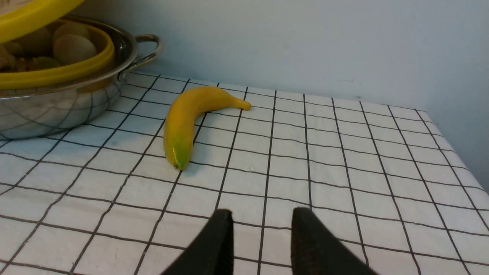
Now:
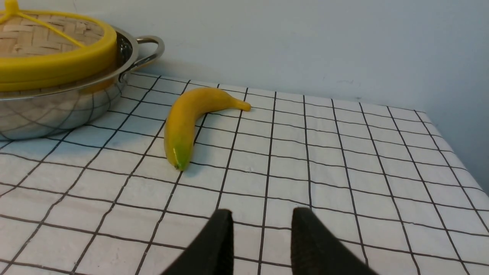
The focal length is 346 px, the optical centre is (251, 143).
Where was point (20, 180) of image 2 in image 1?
[19, 180]
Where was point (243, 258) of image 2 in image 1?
[243, 258]
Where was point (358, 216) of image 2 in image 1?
[358, 216]
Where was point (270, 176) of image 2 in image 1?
[270, 176]
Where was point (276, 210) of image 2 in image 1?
[276, 209]
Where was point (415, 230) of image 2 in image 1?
[415, 229]
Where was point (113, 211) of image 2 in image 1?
[111, 211]
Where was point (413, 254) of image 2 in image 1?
[414, 254]
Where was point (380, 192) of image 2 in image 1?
[381, 192]
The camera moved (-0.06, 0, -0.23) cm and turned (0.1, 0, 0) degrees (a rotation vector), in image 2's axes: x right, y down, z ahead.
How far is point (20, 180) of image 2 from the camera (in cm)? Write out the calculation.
Match in image 1: (19, 180)
Lens distortion: small
Without the rotation = (19, 180) rotated by (-0.1, 0, 0) degrees = (19, 181)
Parallax in x = 19 − 20 = -1 px, too small to triangulate
Depth by eye ≈ 34.8 cm
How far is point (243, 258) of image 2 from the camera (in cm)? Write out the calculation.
Match in image 1: (243, 258)
Lens distortion: small
Without the rotation = (243, 258) rotated by (-0.1, 0, 0) degrees = (243, 259)
Parallax in y = 259 − 258 = 1 px, too small to triangulate
Depth by eye ≈ 30.2 cm
